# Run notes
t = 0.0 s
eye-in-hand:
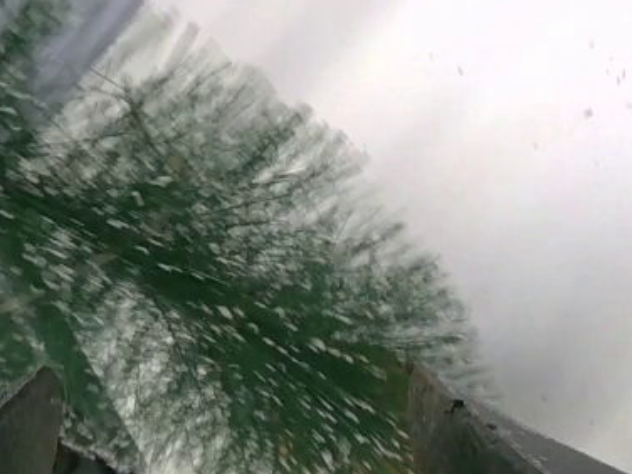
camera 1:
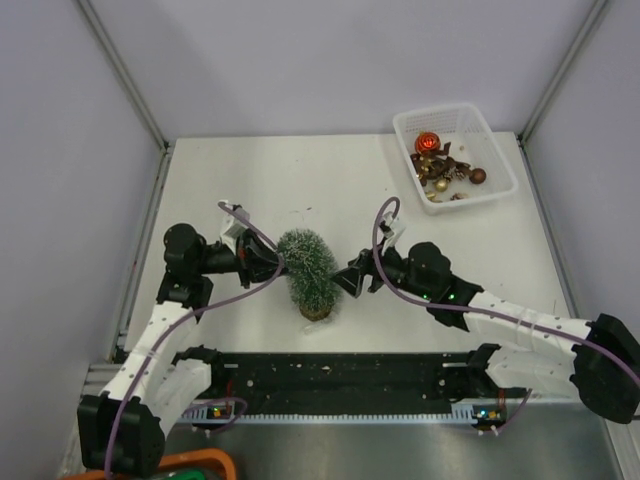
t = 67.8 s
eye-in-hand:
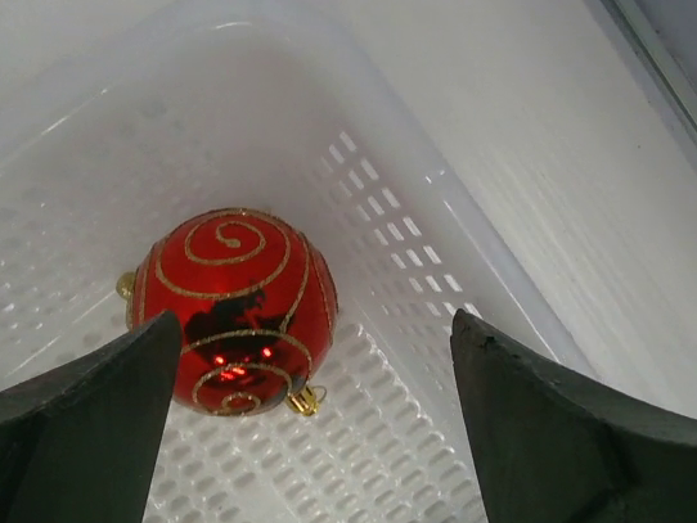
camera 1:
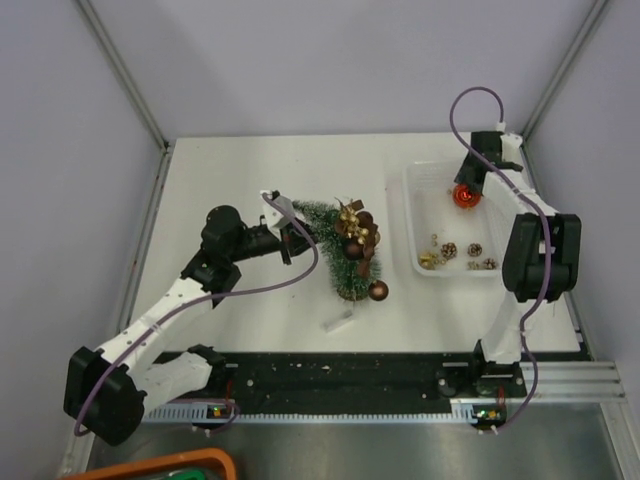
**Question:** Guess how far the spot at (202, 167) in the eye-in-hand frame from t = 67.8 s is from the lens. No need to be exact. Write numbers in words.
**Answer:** Nineteen centimetres.

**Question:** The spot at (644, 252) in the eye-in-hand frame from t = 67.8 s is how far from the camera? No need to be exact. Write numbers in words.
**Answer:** Twenty-five centimetres.

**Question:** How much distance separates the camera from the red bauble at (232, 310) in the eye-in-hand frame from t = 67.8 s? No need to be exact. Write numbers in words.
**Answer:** Sixteen centimetres.

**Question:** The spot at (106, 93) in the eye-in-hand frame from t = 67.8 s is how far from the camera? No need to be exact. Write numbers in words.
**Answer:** Thirteen centimetres.

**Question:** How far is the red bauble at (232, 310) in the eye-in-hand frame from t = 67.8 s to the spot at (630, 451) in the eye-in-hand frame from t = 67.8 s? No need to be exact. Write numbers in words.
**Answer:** Twelve centimetres.

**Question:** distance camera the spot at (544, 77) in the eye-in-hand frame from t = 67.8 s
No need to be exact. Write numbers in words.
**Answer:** Twenty-four centimetres.

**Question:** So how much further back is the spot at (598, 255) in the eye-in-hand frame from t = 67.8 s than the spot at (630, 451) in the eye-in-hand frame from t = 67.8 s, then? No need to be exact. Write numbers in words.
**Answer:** Eighteen centimetres.

